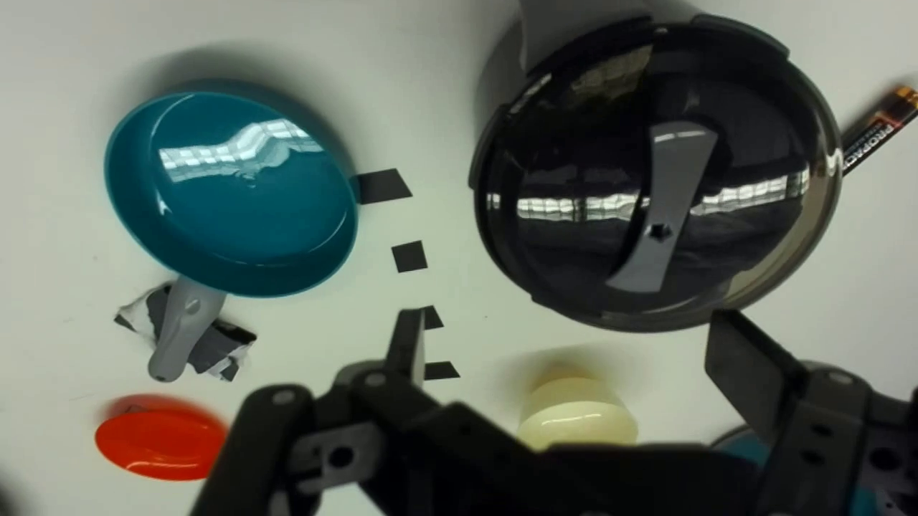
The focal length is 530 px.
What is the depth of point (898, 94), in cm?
23.6
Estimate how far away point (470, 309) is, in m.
0.327
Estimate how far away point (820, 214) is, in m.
0.176
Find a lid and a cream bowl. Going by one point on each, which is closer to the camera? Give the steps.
Lid: at (616, 172), depth ≈ 16.3 cm
Cream bowl: at (575, 416), depth ≈ 34.9 cm
Comparison: 16.3 < 34.9
Closer: lid
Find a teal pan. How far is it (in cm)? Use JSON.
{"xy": [234, 196], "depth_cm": 26.9}
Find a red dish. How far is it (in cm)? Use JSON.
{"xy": [161, 448], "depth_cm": 40.7}
